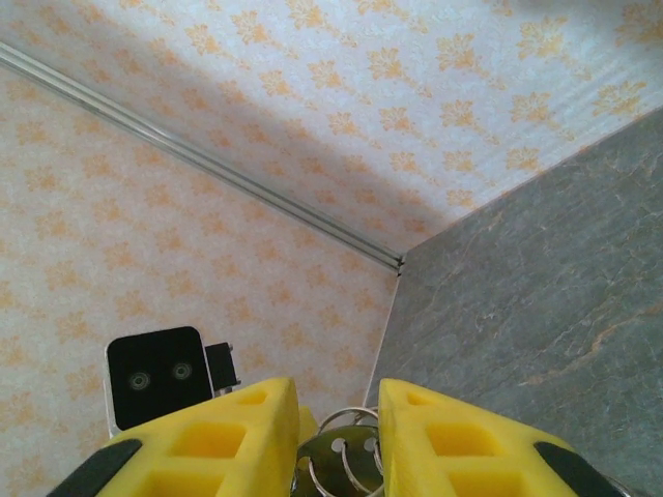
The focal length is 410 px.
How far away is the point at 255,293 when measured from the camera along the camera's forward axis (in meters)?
0.830

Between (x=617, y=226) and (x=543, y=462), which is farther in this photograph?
(x=617, y=226)

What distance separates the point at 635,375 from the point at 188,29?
2.292ft

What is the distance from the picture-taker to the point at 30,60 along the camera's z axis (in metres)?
0.769

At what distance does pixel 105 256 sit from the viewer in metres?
0.739

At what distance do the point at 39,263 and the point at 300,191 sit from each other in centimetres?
49.6

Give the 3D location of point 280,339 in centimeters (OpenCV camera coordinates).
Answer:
(-11.3, 19.1, 82.2)

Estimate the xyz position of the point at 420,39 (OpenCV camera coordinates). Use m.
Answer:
(0.105, -0.254, 0.499)

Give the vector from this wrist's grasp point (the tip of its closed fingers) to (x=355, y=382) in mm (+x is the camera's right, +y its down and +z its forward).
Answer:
(42, 256, 763)

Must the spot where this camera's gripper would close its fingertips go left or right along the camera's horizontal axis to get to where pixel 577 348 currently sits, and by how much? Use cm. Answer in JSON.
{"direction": "right", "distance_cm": 24.8}

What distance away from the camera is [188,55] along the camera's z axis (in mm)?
644

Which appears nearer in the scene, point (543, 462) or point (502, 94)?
point (543, 462)

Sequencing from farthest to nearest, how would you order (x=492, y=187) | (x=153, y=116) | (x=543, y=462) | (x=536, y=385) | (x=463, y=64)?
(x=153, y=116) > (x=492, y=187) > (x=463, y=64) > (x=536, y=385) > (x=543, y=462)

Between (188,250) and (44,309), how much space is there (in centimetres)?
25.5

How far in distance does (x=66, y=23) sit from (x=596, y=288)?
0.869 metres

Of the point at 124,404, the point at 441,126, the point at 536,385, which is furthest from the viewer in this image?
the point at 441,126

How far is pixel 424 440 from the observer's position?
6.5 cm

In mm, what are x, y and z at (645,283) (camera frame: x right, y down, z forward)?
(294, 36, 380)

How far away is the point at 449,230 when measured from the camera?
2.564 ft

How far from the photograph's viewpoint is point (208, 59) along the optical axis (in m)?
0.639

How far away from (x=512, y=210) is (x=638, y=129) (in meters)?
0.192

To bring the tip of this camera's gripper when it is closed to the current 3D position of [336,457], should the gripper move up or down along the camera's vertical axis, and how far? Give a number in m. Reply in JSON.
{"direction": "down", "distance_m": 0.021}

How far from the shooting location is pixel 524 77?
0.493 m

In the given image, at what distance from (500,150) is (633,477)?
0.431m

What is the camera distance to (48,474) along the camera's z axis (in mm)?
612

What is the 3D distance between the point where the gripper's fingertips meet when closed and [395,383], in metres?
0.015
